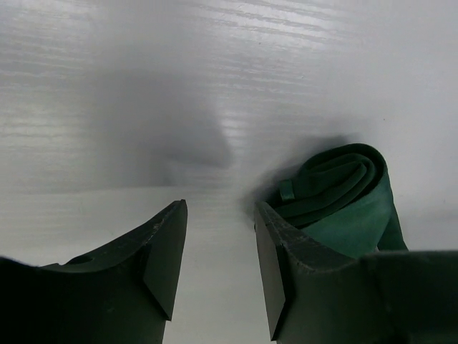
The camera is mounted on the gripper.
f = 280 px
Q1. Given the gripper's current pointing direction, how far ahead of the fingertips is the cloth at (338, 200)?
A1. 7mm.

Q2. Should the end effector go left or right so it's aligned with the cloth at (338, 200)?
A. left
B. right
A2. B

